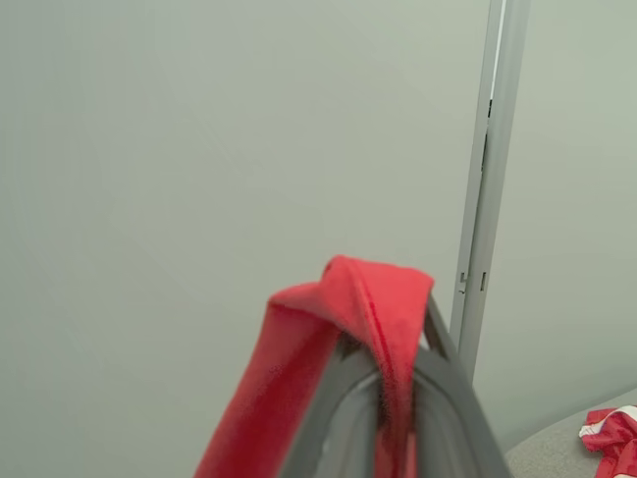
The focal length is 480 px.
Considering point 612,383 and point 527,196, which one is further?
point 612,383

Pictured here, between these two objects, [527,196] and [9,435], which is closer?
[9,435]

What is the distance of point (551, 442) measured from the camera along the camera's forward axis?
21.85 inches

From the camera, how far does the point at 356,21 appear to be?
0.61 meters

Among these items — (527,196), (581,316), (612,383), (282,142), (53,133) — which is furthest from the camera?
(612,383)

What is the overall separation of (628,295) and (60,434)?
1.13 m

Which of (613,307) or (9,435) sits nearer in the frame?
(9,435)

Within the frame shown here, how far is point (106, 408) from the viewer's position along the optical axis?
0.56 m

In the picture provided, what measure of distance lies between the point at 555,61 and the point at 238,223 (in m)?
0.61

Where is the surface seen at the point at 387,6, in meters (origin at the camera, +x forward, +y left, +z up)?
(0.631, -0.091, 0.303)

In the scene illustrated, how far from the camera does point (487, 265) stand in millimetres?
814

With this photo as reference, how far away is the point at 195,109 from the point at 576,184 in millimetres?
715

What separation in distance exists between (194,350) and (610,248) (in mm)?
873

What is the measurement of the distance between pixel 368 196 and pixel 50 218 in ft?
1.24

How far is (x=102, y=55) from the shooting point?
492 millimetres

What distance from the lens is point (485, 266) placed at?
2.665ft

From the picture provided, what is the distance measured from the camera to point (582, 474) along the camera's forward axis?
0.49 metres

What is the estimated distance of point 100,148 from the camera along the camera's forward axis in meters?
0.51

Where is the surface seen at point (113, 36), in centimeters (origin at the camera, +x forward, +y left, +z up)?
(49.4, 19.6, 19.5)

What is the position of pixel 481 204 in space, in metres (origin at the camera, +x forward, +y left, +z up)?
(0.790, -0.277, 0.059)

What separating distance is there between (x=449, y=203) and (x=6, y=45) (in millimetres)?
577

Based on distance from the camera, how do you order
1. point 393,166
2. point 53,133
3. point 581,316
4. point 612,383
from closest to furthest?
point 53,133 → point 393,166 → point 581,316 → point 612,383

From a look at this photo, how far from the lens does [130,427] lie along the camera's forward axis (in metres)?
0.57
